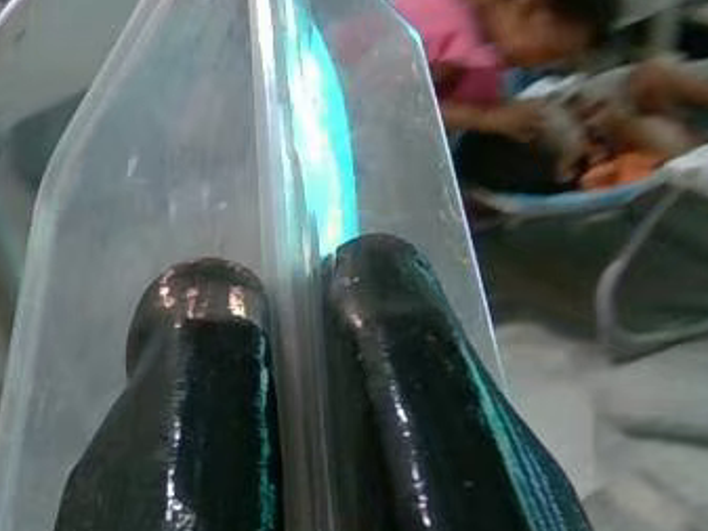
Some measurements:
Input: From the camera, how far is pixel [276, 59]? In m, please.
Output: Looks like 0.115 m.
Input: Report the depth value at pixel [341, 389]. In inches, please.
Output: It's about 3.1 in away.
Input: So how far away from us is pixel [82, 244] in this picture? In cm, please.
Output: Close to 15.8 cm.
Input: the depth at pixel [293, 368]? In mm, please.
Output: The depth is 84 mm.
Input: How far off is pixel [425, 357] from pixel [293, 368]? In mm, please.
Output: ~16 mm
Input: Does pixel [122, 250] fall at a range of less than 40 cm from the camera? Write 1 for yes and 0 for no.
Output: 1
